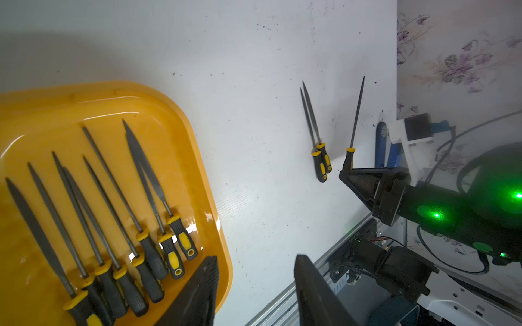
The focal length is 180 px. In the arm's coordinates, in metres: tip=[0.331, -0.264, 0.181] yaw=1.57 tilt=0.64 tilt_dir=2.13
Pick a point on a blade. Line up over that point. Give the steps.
Blade: pixel (307, 96)
Where the gripper would land: (188, 186)
Offset right in the image ≈ 0.213 m
Offset up in the image ≈ 0.123 m
Image right, in the arm's axes = (cos(yaw), sin(yaw)) = (cos(1.57), sin(1.57)) = (0.001, 1.000)
Image up, in the arm's axes = (-sin(yaw), cos(yaw)) = (-1.000, 0.001)
Move = offset right × image right + offset up × image up = 0.213 × (0.001, 1.000) + 0.123 × (-1.000, 0.001) = (-0.123, 0.213) m
Goal = tip + move = (0.331, -0.264) + (-0.123, 0.213) = (0.208, -0.051) m
Length of the move = √((-0.123)² + 0.213²) = 0.246 m
Lined up to begin with (within 0.02 m)? 0.246 ≥ 0.02, so no
